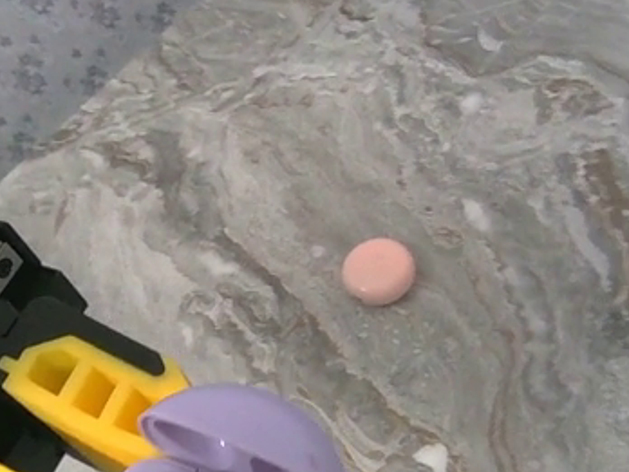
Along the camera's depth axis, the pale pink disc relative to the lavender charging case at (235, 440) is farther.
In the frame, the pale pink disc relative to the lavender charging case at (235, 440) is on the right.
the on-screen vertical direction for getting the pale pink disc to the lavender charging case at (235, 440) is down
